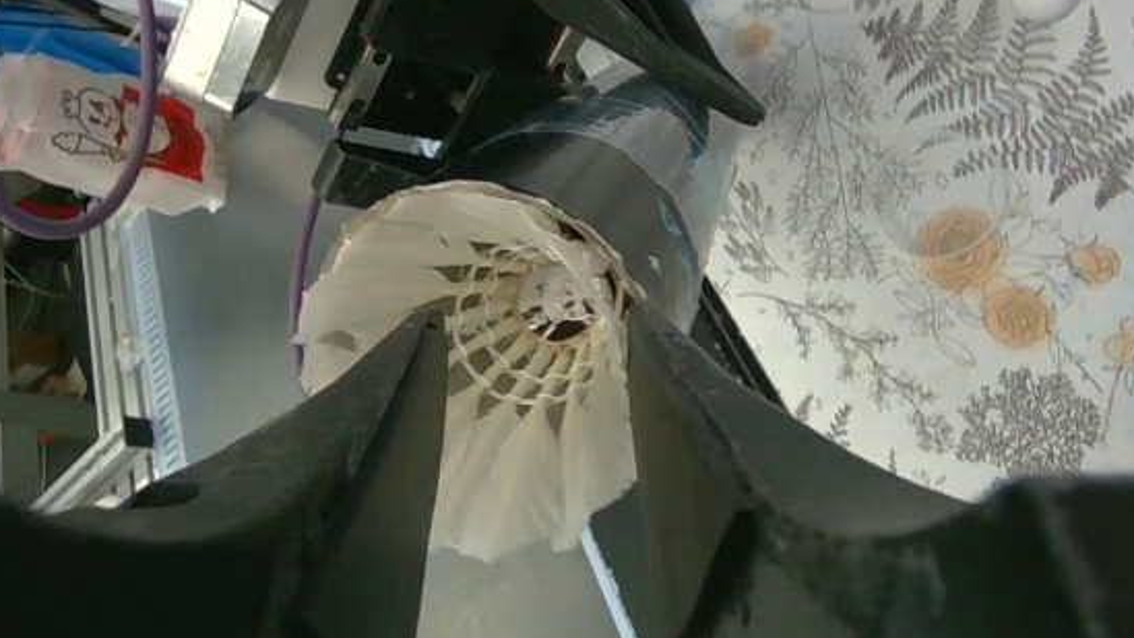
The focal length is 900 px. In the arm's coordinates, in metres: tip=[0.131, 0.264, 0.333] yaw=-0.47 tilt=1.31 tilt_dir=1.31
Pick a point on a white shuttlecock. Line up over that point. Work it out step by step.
White shuttlecock: at (463, 248)
Spot straight below the gripper: (600, 337)
Offset right in the picture ≈ -0.013 m
Offset up in the picture ≈ 0.014 m
Picture right, in the arm's axes = (cos(yaw), sin(yaw)) = (cos(-0.47), sin(-0.47)) = (0.892, -0.453)
Picture up, in the arm's axes = (-sin(yaw), cos(yaw)) = (0.453, 0.892)
Move = offset right · picture right + offset up · picture up = -0.013 · (0.892, -0.453) + 0.014 · (0.453, 0.892) = (-0.005, 0.018) m
Goal = tip + move = (0.131, 0.264) + (-0.005, 0.018) = (0.126, 0.282) m
Length of the move = √((-0.005)² + 0.018²) = 0.019 m
Lined up before the move (within 0.02 m)? 0.019 < 0.02, so yes
